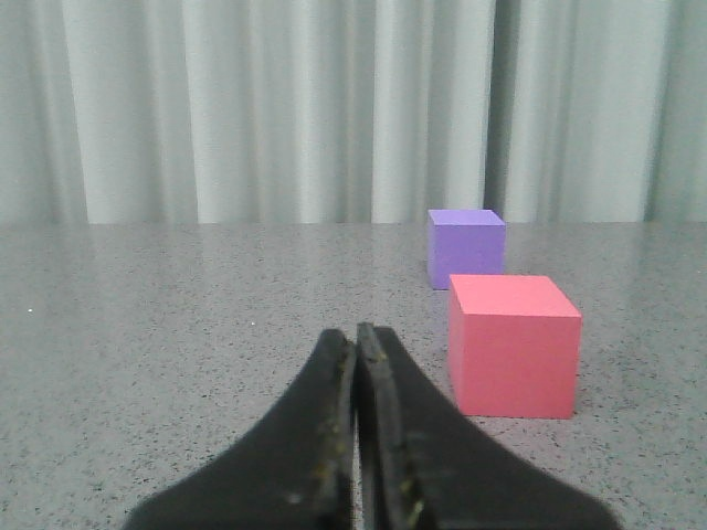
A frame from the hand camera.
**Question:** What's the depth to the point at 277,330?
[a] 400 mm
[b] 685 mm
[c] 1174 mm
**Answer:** a

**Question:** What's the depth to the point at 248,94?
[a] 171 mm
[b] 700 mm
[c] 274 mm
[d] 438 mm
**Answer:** b

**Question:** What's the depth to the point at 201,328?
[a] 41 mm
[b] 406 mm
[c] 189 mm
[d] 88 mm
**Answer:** b

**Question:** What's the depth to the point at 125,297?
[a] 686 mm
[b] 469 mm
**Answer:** b

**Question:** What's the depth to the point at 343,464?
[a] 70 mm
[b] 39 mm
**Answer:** a

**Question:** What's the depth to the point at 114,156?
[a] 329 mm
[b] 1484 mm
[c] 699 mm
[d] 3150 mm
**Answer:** c

